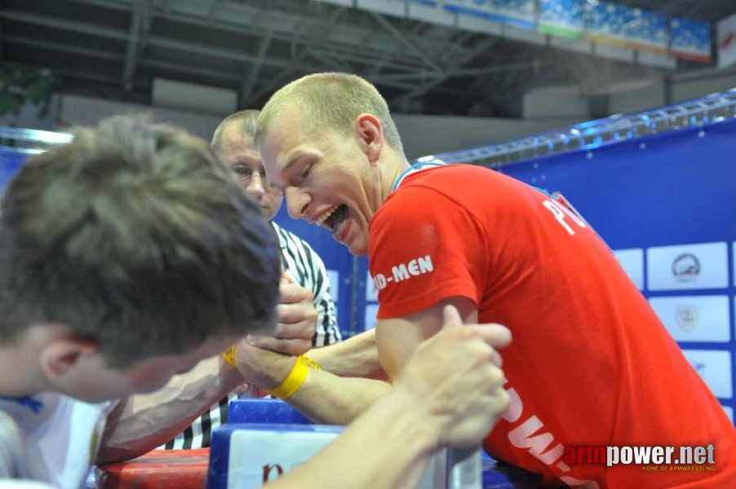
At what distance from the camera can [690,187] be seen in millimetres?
3088

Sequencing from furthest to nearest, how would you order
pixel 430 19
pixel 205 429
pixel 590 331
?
1. pixel 430 19
2. pixel 205 429
3. pixel 590 331

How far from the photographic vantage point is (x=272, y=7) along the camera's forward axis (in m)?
8.62

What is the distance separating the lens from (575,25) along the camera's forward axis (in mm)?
7664

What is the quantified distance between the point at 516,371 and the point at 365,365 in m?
0.74

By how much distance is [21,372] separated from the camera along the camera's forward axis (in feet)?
2.27

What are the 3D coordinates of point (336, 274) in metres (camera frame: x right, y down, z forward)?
(-0.26, 0.24, 5.00)

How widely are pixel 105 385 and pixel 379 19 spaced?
8.60 m

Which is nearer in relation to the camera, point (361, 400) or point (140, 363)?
point (140, 363)

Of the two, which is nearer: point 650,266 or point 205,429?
point 205,429

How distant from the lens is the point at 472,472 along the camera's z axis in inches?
27.6

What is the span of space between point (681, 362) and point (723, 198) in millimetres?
2129

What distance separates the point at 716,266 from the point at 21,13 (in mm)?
9418

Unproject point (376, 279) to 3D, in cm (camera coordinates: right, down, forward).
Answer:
(2, 7, 113)

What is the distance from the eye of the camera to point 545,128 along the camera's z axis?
10.7 meters

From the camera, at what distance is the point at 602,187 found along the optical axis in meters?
3.46

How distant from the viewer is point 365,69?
10688 mm

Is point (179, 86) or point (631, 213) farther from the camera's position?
point (179, 86)

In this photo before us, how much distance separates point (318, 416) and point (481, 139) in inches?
405

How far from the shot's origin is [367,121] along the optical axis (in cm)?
156

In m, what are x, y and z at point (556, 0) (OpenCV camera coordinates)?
(2.31, -2.99, 7.50)

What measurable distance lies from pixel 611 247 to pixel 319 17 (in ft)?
21.8

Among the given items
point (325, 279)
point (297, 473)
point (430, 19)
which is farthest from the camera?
point (430, 19)
